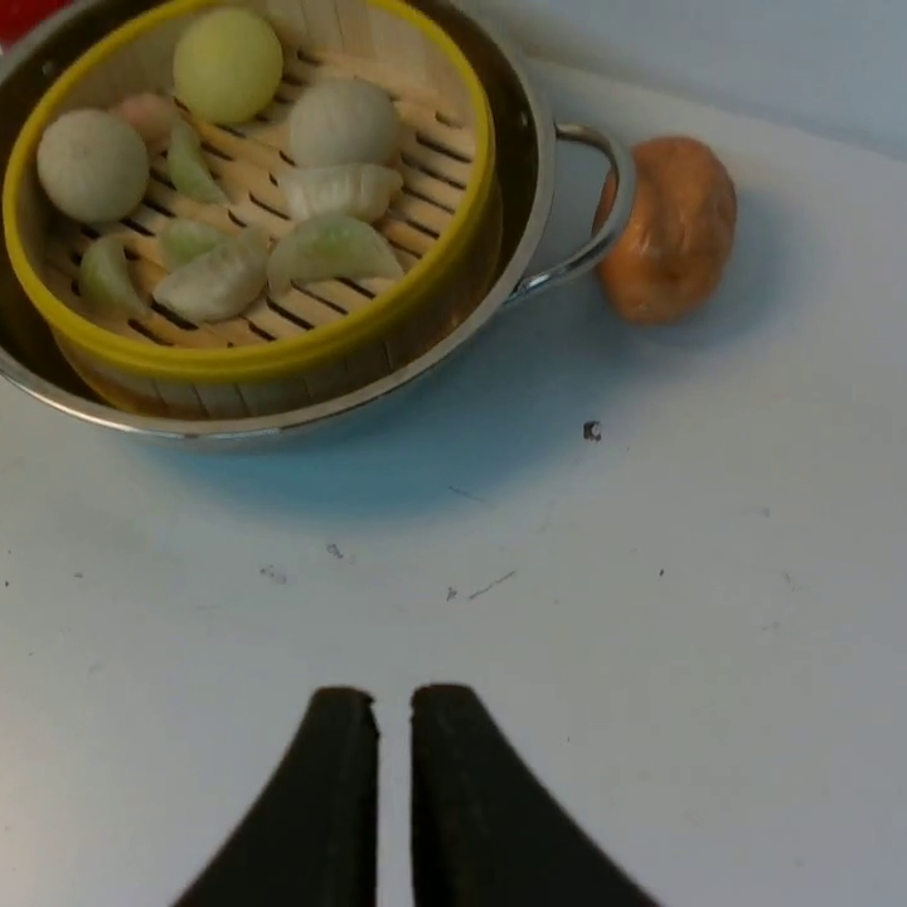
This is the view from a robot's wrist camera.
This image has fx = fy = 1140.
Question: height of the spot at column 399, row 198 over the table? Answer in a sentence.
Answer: Relative to the table, the height of the spot at column 399, row 198 is 58 mm.

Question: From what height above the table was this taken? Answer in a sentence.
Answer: The camera is 445 mm above the table.

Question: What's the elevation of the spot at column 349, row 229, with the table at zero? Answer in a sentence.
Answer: Measured up from the table, the spot at column 349, row 229 is at 75 mm.

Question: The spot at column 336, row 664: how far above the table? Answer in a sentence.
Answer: Measured up from the table, the spot at column 336, row 664 is at 0 mm.

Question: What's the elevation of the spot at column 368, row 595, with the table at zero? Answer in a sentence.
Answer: The spot at column 368, row 595 is 0 mm above the table.

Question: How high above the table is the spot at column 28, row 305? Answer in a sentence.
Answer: The spot at column 28, row 305 is 60 mm above the table.

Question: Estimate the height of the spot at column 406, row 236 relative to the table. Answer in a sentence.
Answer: The spot at column 406, row 236 is 58 mm above the table.

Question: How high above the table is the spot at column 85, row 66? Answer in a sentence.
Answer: Measured up from the table, the spot at column 85, row 66 is at 80 mm.

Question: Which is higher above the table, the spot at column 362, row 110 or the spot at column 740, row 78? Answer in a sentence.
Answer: The one that's higher is the spot at column 362, row 110.

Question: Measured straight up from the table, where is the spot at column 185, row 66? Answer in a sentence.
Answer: Measured up from the table, the spot at column 185, row 66 is at 78 mm.

